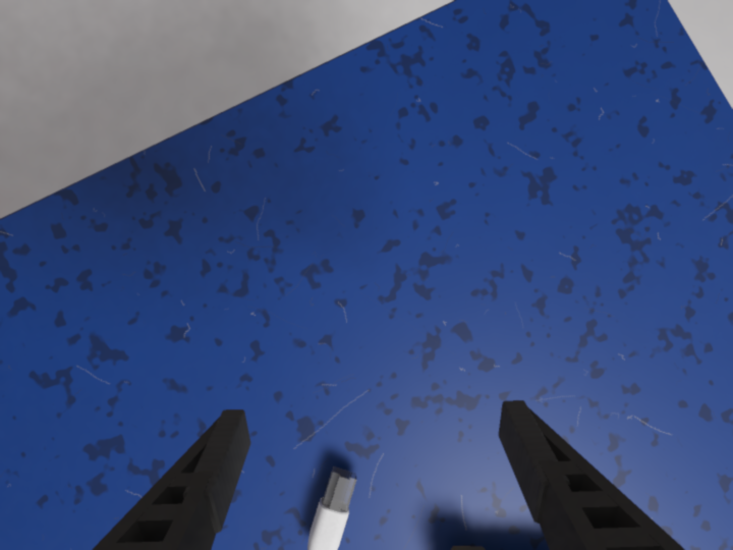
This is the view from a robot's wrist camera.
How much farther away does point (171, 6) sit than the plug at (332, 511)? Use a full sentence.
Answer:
Along the viewing axis, point (171, 6) lies beyond the plug at (332, 511) by 0.949 m.
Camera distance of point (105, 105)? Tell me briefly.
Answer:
The camera is separated from point (105, 105) by 1.092 m.
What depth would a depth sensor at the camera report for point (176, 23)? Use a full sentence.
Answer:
Relative to the camera, point (176, 23) sits at a depth of 1.119 m.
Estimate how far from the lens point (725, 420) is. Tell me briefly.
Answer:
Along the camera's viewing axis, point (725, 420) is 0.196 m out.
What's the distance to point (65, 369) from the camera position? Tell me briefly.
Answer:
Point (65, 369) is at a depth of 0.184 m.
